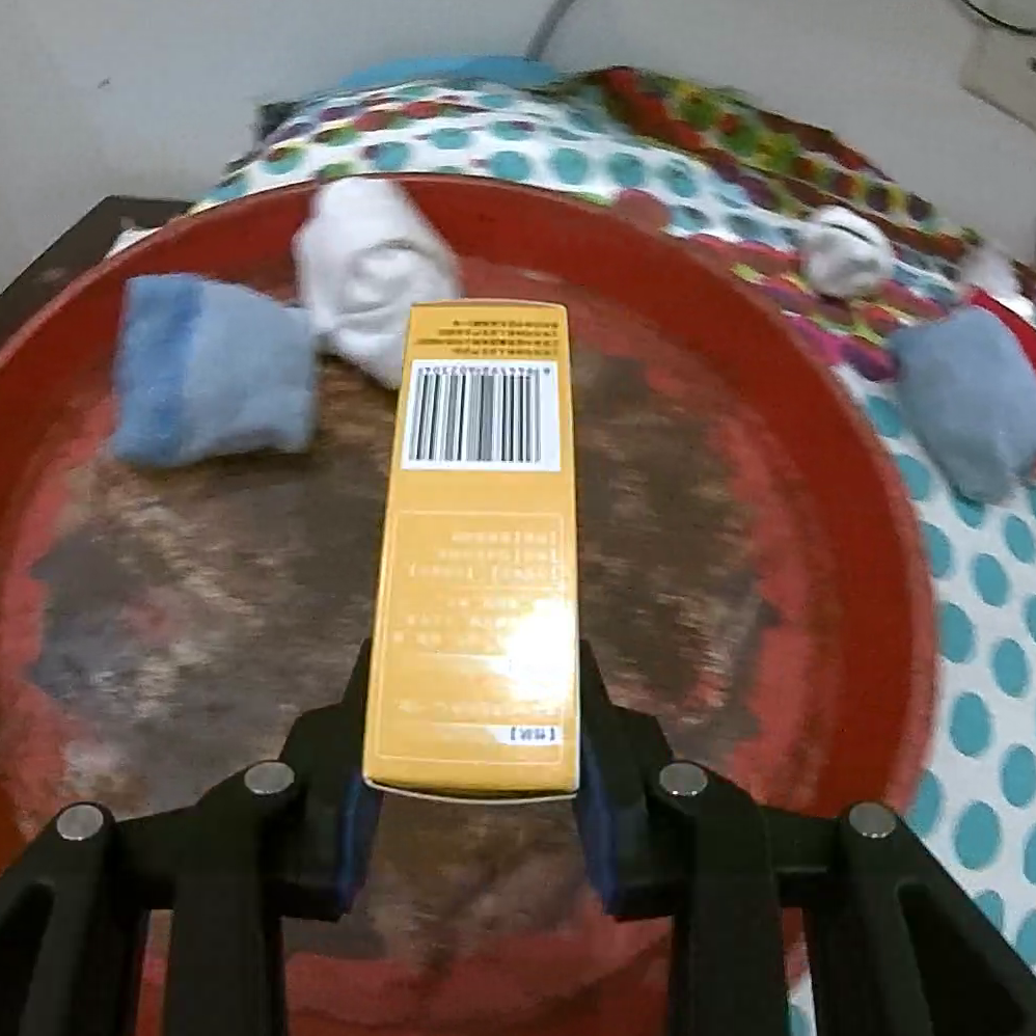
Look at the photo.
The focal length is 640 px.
Operator: Not the pixel distance, the real one: how far is the yellow box at (475, 605) from the red tray at (89, 624)? Answer in inches. Roughly is fine. Reply in plain English.
Robot: Taking depth into account, the yellow box at (475, 605) and the red tray at (89, 624) are 6 inches apart.
Operator: Which is the more distant of the red tray and the yellow box? Reply in plain English.
Robot: Out of the red tray and the yellow box, the one further from the camera is the red tray.
Operator: Give me the width of the yellow box, please. Answer in inches. Roughly is fine. Reply in plain English.
Robot: To fit around the yellow box, the fingers should spread 1 inch.
